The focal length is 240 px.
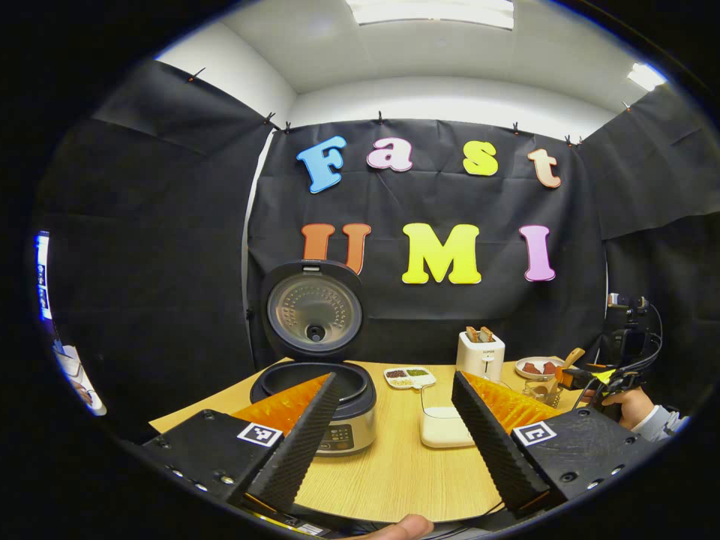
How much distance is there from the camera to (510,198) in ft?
2.81

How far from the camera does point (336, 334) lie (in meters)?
0.50

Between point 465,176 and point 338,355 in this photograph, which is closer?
point 338,355

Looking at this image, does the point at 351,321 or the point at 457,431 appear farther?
the point at 351,321

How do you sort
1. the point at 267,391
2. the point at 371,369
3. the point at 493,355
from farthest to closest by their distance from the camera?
the point at 371,369, the point at 493,355, the point at 267,391

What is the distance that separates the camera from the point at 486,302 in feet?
2.79

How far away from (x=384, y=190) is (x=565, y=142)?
1.08m

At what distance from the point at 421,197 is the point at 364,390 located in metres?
0.88

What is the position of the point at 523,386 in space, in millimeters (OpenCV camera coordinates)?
(468, 403, 508)

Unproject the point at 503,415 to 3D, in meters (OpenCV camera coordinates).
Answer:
(0.060, 0.076, 0.074)

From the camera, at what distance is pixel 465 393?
107 mm

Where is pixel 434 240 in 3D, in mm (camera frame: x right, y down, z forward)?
(303, -140, 942)

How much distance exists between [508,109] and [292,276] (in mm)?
1527

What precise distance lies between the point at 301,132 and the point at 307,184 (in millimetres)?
419

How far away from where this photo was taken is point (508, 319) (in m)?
0.84

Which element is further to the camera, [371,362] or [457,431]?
[371,362]

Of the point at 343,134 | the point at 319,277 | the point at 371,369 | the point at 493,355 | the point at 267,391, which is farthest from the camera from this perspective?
the point at 343,134

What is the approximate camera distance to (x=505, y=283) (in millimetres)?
834

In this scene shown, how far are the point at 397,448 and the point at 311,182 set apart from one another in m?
1.18

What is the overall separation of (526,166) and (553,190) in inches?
7.47

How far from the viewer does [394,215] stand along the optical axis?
987mm

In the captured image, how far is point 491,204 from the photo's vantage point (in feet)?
2.94

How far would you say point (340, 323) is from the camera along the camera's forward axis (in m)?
0.50
